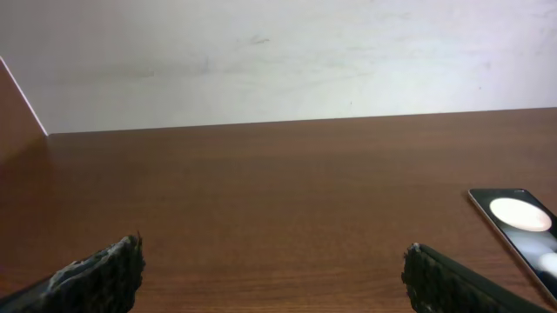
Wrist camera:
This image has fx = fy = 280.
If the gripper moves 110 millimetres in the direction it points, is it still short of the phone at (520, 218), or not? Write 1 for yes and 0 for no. 1
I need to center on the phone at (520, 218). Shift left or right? Right
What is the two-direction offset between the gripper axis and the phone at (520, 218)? 279 millimetres to the right; 134 millimetres down
